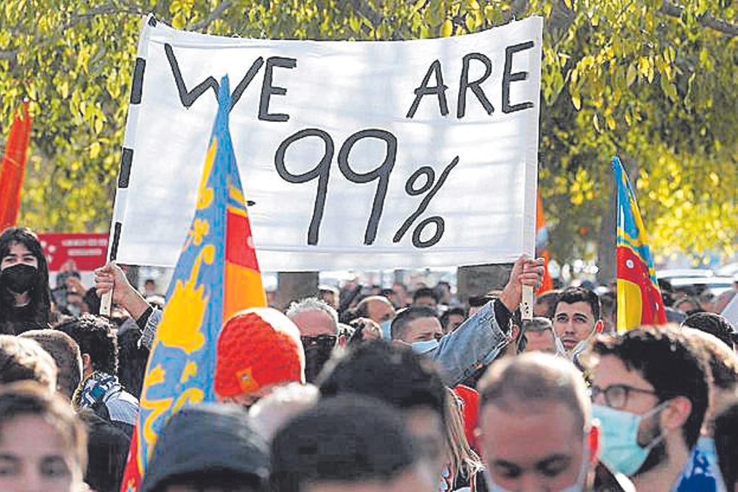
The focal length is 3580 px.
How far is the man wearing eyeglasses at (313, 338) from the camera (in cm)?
1415.6
